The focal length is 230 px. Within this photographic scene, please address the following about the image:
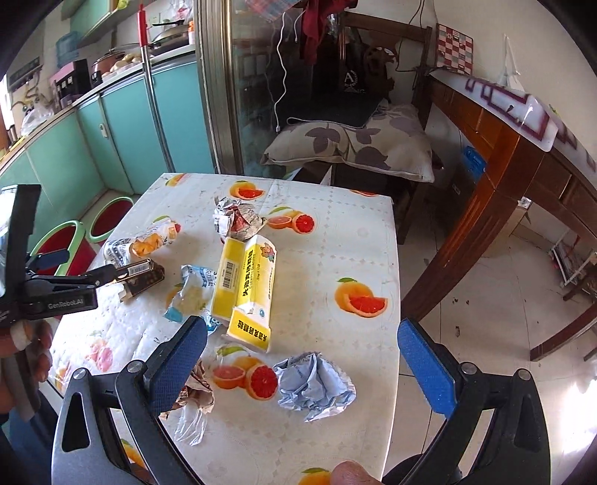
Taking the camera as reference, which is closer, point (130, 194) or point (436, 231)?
point (436, 231)

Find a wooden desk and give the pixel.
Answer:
(522, 149)

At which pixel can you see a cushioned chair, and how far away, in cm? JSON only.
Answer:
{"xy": [355, 146], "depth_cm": 57.9}

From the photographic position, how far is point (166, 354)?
73mm

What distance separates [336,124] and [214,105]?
35.3 centimetres

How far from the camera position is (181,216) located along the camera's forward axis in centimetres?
38.8

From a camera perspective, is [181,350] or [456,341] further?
[456,341]

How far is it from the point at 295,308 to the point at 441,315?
2.420 feet

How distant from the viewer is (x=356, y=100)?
0.726 meters

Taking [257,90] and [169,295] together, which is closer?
[169,295]

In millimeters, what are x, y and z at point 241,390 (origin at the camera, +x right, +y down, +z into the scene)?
(-64, 155, 218)

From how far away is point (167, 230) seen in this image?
32.2 centimetres

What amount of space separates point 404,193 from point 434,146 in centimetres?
35.2

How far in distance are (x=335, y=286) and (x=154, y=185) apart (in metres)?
0.476

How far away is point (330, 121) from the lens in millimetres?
606

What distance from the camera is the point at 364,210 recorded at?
1.315 ft

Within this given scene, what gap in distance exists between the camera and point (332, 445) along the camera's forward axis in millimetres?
178

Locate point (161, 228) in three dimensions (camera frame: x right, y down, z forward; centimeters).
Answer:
(-21.7, -3.7, 31.6)

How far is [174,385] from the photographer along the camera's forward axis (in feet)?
0.228

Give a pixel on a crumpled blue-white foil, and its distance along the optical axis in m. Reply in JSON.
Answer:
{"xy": [313, 384], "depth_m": 0.175}
